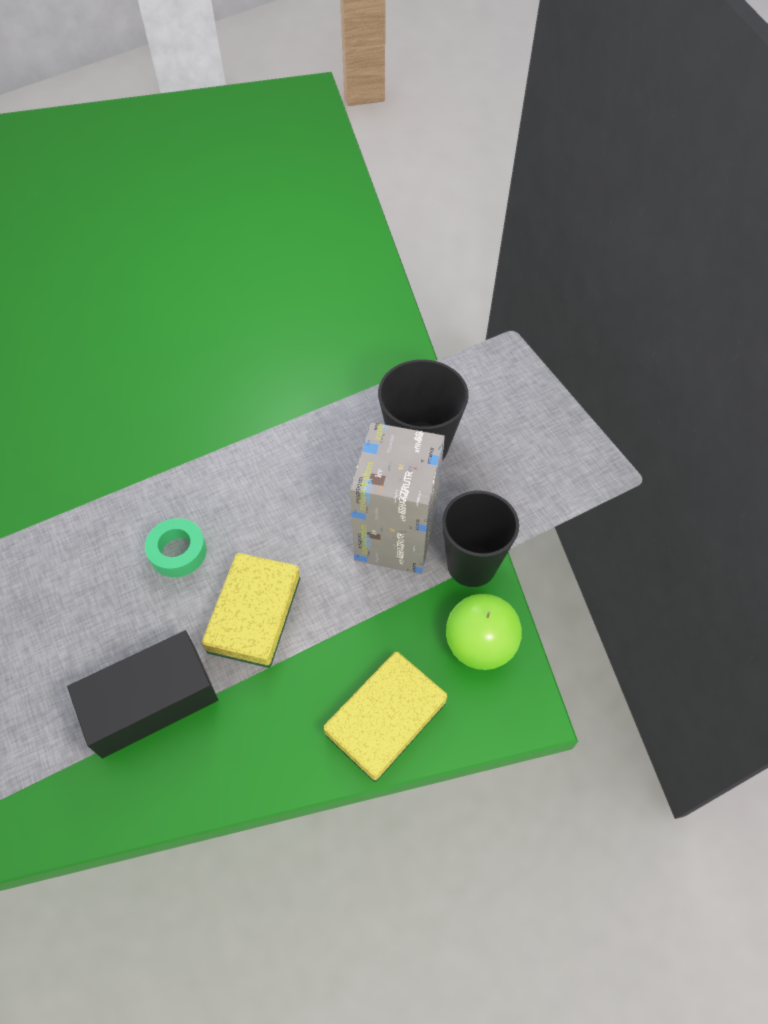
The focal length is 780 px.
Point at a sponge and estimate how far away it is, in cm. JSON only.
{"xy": [252, 610], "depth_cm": 71.3}
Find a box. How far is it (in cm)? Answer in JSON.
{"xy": [395, 496], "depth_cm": 65.6}
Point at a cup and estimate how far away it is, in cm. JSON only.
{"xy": [424, 398], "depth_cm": 83.0}
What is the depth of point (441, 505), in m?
0.804
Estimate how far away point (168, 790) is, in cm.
65.4
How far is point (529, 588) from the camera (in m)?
1.572
